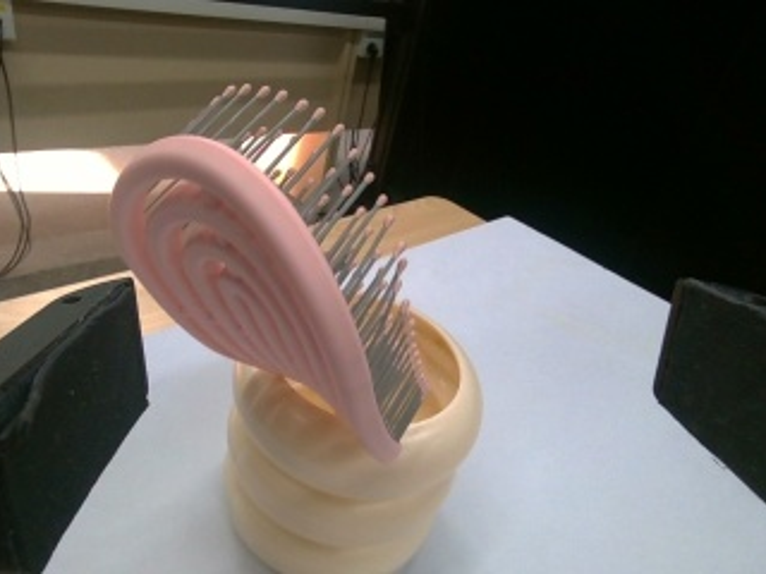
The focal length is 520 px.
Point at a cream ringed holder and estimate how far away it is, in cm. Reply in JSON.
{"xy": [353, 479], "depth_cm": 18.2}
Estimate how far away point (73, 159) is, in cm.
146.1
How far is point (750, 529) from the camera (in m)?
0.299
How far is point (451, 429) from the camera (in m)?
0.194
